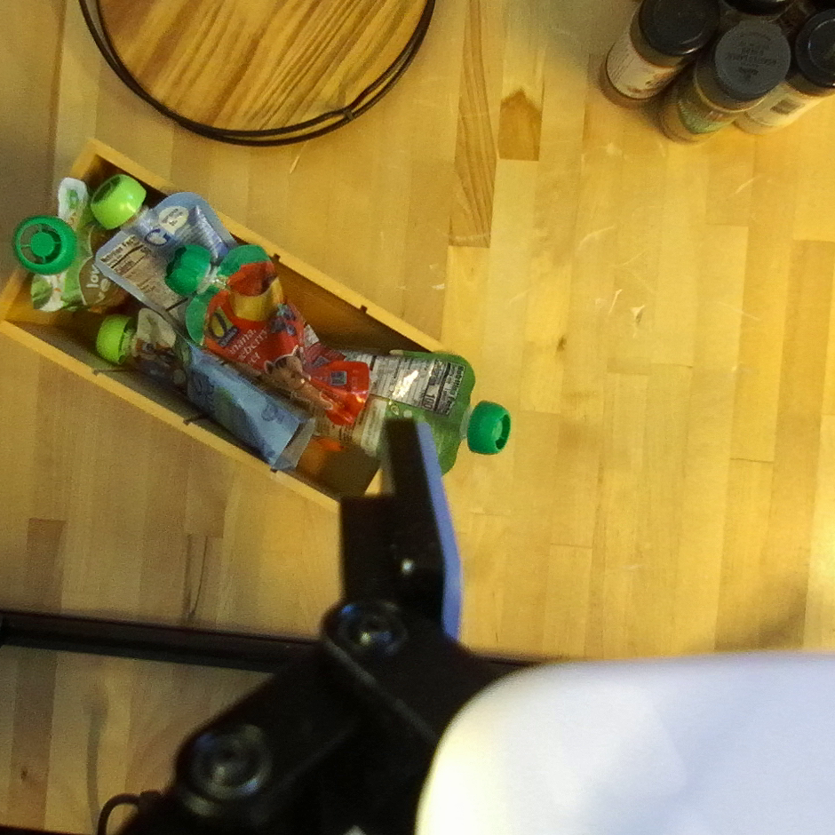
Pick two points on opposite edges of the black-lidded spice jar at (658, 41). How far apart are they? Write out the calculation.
Physical size ≈ 4.0 cm
Endpoints: (633, 16), (683, 66)
Size in pixels = √((683 − 633)² + (66 − 16)²) = 71 px
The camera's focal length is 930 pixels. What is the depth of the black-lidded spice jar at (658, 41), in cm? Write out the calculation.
Distance from the camera = focal length × physical size ÷ size in pixels = 930 × 4.0 ÷ 71 = 52.4 cm
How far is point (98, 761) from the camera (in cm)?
67.4
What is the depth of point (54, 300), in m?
0.538
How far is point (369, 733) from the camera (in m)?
0.101
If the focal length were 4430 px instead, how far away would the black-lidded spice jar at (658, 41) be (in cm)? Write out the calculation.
Distance from the camera = focal length × physical size ÷ size in pixels = 4430 × 4.0 ÷ 71 = 249.6 cm
